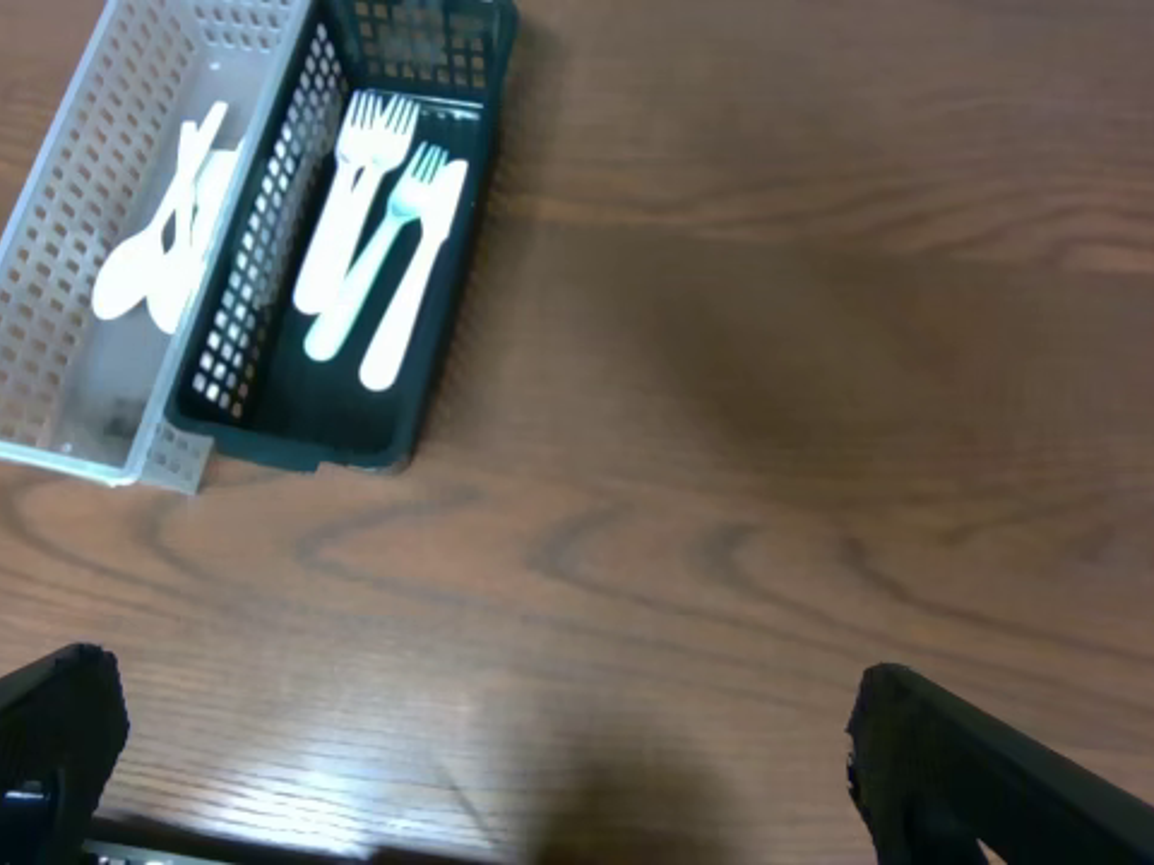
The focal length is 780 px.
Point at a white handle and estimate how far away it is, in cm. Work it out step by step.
Position in the image: (330, 327)
Opposite edges: (315, 358), (387, 214)
Span in pixels = √((387 - 315)² + (358 - 214)²) = 161 px
Real span ≈ 10.5 cm
Depth = focal length × real span / span in pixels = 780 × 10.5 / 161 = 50.9 cm
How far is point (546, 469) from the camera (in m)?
0.458
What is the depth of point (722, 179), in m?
0.503
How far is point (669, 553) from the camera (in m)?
0.439
